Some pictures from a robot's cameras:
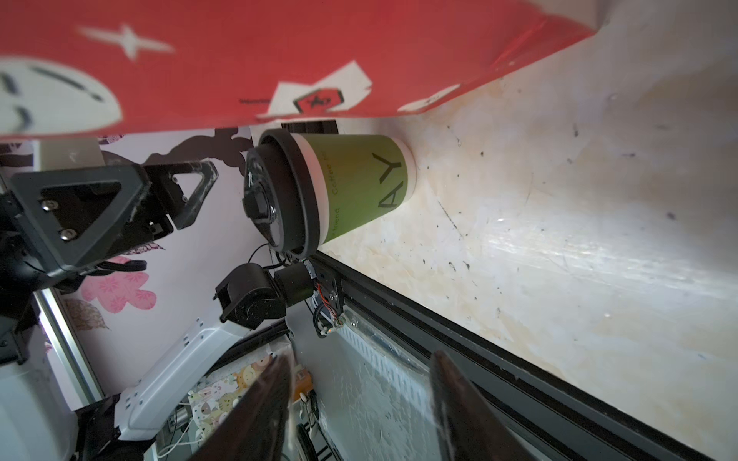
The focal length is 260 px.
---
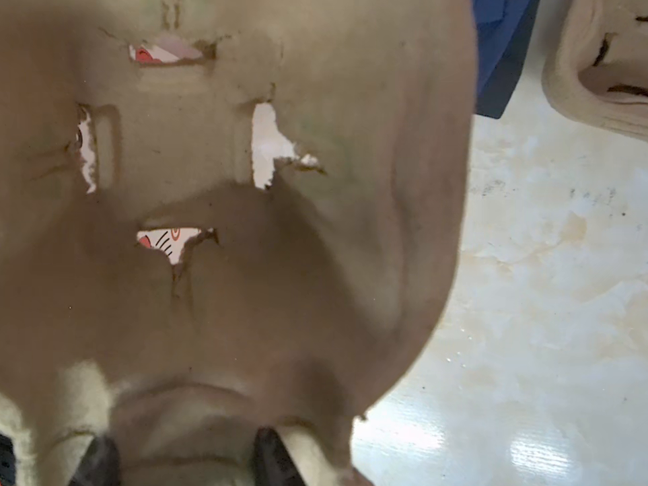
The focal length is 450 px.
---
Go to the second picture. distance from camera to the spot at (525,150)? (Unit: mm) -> 411
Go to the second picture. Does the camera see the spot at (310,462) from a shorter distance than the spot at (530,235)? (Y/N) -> Y
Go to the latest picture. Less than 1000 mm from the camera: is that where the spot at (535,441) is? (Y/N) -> Y
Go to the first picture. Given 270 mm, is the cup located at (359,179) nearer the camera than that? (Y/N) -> Y
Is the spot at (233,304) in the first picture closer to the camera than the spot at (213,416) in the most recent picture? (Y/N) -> N
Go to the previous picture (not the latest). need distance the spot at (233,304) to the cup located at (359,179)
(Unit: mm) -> 297
